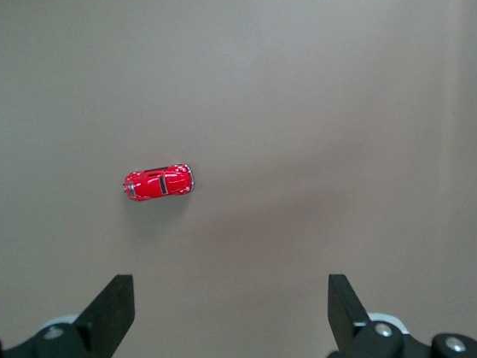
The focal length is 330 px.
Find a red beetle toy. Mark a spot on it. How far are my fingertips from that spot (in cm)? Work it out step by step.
Where the fingertips would meet: pixel (231, 281), depth ~ 16.4 cm
Red beetle toy: pixel (154, 183), depth ~ 49.8 cm
Ahead = object depth - fingertip depth = 49.8 - 16.4 = 33.4 cm
Right of the fingertips ~ -13.8 cm
Down from the fingertips ~ -2.2 cm
Total distance = sqrt(ahead**2 + right**2 + down**2) = sqrt(33.4**2 + (-13.8)**2 + (-2.2)**2) = 36.2 cm
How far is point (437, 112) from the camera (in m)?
0.522
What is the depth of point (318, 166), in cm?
53.6
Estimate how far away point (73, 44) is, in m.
0.505
